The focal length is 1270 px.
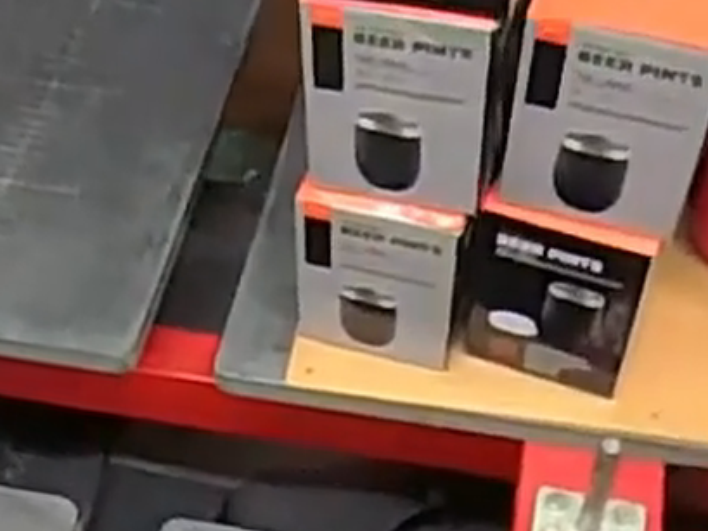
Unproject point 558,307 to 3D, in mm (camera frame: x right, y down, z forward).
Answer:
(108, 22, 684)

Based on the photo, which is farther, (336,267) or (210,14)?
(210,14)

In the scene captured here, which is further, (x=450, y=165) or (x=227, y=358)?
(x=227, y=358)

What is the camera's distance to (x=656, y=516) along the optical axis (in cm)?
69.3

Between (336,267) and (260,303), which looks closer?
(336,267)

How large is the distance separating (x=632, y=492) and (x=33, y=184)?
1.420 feet

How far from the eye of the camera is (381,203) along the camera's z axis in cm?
65.5

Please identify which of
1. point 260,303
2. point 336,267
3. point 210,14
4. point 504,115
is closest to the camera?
point 504,115

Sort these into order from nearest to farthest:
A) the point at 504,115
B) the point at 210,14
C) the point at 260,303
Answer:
the point at 504,115 < the point at 260,303 < the point at 210,14

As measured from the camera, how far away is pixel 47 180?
2.777 feet

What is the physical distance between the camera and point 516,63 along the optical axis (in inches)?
23.33

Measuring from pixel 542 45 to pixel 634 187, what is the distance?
0.087 meters

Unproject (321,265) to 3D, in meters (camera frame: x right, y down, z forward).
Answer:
(-0.018, 0.000, 0.696)

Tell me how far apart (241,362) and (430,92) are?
229mm

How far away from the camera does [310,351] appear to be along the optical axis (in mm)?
738

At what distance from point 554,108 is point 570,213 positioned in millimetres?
66

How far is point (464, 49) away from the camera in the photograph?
22.72 inches

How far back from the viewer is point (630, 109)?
0.590m

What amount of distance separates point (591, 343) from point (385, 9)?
228 millimetres

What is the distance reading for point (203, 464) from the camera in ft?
3.014

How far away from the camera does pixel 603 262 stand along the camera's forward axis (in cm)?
65.6

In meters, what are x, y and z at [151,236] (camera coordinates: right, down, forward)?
(-0.130, -0.019, 0.812)

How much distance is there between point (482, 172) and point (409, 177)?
0.118 feet
